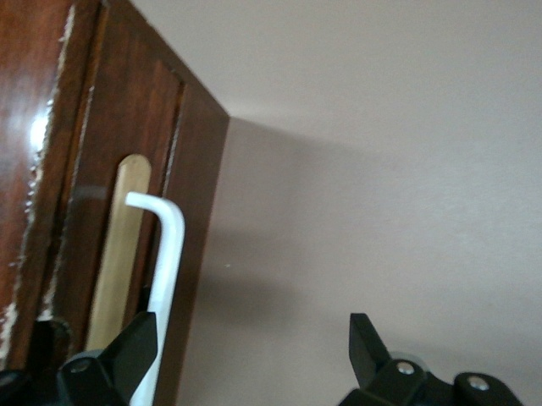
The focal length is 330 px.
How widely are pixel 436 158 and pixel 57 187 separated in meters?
0.295

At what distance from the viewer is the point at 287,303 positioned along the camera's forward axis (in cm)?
31.7

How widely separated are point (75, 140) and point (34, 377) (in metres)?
0.090

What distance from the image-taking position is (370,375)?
4.53 inches

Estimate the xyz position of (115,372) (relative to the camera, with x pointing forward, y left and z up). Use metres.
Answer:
(0.112, 0.054, -0.057)

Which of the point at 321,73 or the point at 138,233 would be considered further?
the point at 321,73

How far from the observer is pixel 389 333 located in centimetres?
30.1

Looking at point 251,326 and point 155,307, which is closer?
point 155,307

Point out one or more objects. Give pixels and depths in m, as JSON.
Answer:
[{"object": "handle", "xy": [165, 254], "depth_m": 0.173}]

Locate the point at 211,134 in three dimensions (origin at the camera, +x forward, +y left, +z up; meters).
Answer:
(0.289, 0.055, 0.064)

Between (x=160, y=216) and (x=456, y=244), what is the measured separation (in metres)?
0.259

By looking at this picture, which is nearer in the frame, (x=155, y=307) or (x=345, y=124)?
(x=155, y=307)

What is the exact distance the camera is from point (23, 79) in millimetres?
125

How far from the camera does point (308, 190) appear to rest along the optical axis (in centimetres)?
31.8

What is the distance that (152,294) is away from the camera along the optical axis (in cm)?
17.3

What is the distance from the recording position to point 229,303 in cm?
32.6

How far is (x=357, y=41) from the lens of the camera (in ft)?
1.037

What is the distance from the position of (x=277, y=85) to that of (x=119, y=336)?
0.272 m
